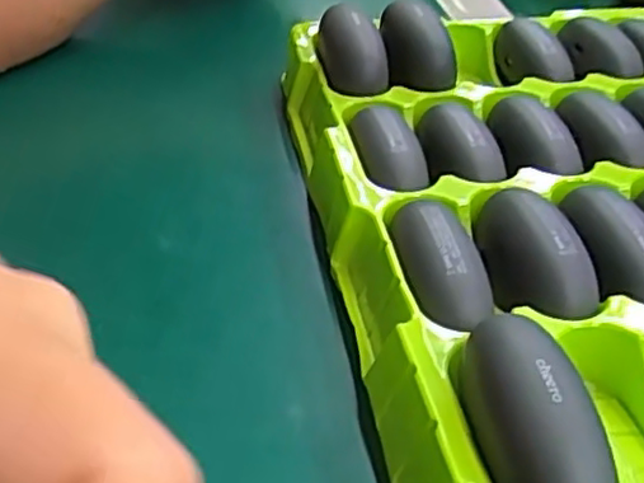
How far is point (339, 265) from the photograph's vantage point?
0.964ft

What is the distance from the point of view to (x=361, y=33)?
1.192 feet

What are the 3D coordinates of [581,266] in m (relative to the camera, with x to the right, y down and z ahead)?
(0.080, 0.008, 0.255)

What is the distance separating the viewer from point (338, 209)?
0.30 m

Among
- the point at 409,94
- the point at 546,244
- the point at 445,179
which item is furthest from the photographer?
the point at 409,94

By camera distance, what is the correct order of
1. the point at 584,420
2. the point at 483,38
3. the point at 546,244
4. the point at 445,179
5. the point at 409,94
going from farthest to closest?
1. the point at 483,38
2. the point at 409,94
3. the point at 445,179
4. the point at 546,244
5. the point at 584,420

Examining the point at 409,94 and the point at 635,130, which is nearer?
the point at 635,130

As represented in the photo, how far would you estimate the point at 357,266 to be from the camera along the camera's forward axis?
28.8cm

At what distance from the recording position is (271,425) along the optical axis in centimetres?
24.5

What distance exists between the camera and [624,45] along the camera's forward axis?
385 mm

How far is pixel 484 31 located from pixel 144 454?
1.139 ft

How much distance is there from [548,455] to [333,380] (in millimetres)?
83

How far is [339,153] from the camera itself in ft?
1.03

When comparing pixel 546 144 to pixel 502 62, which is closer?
pixel 546 144

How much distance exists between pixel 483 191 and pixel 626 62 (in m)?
0.14

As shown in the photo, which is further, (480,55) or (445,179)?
(480,55)

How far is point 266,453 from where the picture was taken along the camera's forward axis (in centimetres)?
23.7

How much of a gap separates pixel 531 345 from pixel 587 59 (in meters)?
0.23

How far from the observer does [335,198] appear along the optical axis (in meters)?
0.31

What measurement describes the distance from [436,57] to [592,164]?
0.292ft

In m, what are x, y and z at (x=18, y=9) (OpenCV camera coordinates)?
(-0.148, -0.113, 0.408)

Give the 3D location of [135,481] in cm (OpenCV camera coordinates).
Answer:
(-2.2, 2.9, 10.1)

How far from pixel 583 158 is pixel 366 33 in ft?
0.36
